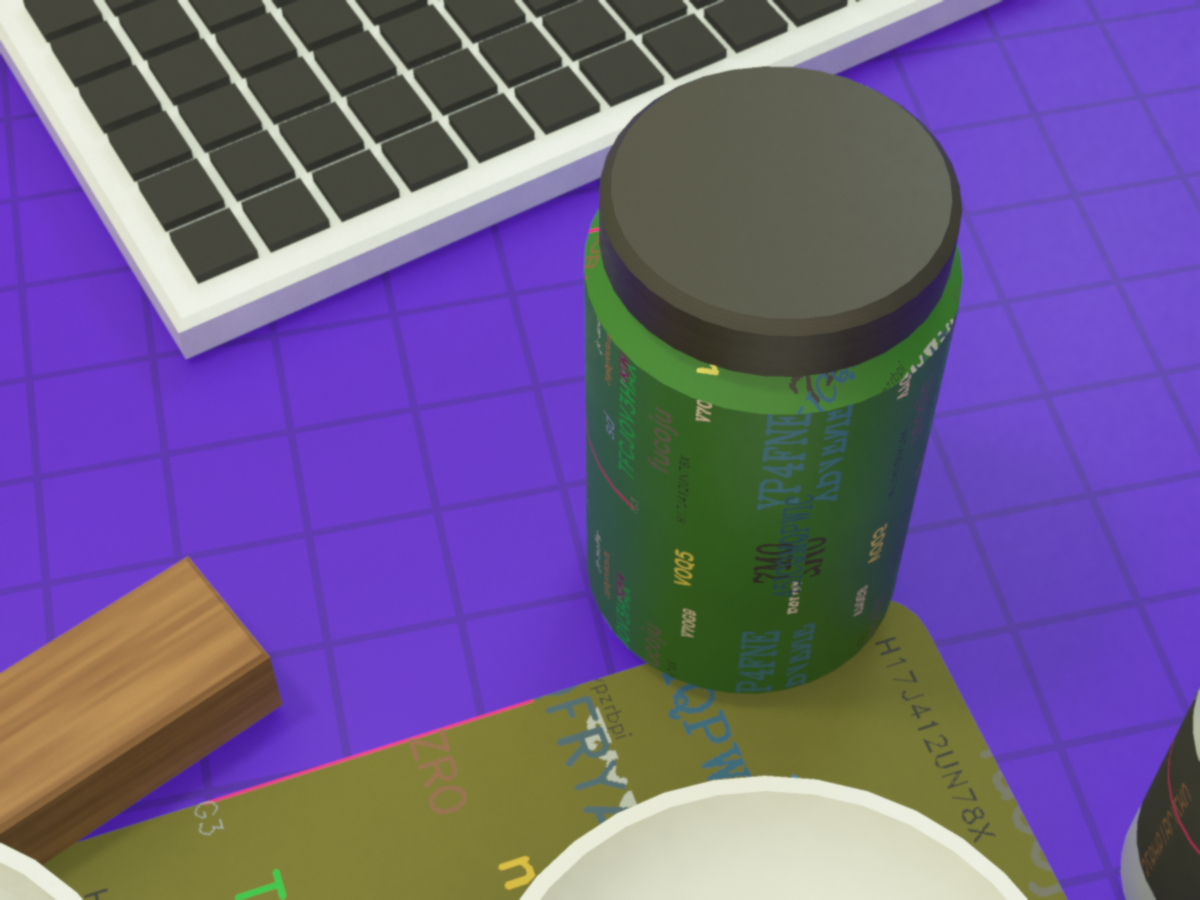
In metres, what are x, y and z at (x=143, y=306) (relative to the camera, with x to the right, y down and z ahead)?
(-0.111, -0.035, 0.493)

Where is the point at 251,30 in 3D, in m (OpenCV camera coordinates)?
(-0.090, -0.109, 0.524)

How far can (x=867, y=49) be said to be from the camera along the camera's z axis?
21.11 inches

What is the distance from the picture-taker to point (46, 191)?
0.515 meters

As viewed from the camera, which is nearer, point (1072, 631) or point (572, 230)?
point (1072, 631)

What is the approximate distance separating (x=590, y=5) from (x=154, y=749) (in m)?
0.233

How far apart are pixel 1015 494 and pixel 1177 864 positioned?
11.0 cm

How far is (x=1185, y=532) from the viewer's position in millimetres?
455

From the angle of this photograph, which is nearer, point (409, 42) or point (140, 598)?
point (140, 598)

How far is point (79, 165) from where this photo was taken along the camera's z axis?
503 mm

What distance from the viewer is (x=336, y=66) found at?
517 millimetres

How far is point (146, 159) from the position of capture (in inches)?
19.60

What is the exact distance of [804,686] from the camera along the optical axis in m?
0.431

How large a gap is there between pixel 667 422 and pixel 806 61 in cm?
20.0

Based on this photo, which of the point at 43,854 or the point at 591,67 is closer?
the point at 43,854

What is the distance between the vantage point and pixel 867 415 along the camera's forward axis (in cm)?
34.9

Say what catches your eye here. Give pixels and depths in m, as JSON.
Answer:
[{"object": "jar", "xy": [762, 370], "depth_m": 0.338}]

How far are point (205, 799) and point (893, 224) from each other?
187 millimetres
